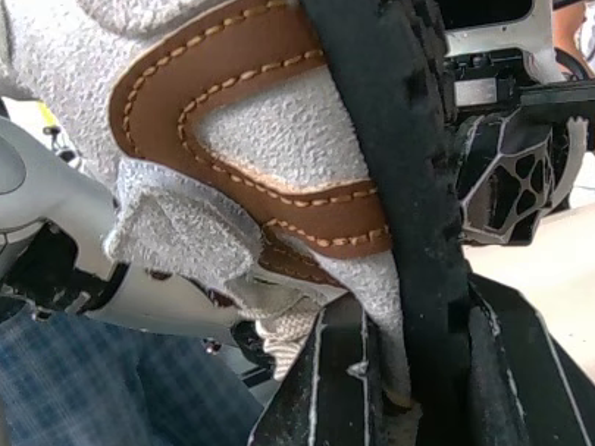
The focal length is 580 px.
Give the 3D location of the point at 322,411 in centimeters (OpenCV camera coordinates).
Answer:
(0.3, 2.1, 6.3)

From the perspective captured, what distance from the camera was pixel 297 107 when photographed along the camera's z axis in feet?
0.23

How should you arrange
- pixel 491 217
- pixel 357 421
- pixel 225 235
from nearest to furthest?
pixel 357 421 < pixel 225 235 < pixel 491 217

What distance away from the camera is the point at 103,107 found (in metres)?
0.08

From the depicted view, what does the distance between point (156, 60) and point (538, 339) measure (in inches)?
2.28

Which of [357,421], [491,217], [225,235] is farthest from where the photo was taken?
[491,217]

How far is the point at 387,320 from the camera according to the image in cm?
7.7

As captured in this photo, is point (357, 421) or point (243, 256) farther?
point (243, 256)

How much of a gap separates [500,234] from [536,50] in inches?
2.40

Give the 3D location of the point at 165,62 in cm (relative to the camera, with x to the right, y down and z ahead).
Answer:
(-1.6, -1.9, 7.1)

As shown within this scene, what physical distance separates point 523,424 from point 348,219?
31 mm

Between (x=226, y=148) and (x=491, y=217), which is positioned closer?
(x=226, y=148)

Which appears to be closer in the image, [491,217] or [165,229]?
[165,229]

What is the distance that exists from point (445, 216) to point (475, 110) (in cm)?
10.2

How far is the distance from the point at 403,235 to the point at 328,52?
0.02 m

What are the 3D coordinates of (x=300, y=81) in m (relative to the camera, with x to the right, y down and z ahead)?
(0.000, -0.017, 0.069)

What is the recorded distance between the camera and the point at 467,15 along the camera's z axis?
0.580ft

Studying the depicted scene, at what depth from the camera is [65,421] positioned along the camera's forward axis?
802 millimetres

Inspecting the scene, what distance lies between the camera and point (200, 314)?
322 millimetres

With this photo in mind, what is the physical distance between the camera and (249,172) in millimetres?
75

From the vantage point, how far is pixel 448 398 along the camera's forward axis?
0.08 metres

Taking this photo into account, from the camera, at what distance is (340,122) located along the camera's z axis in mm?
69

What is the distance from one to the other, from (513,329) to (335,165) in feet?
0.10
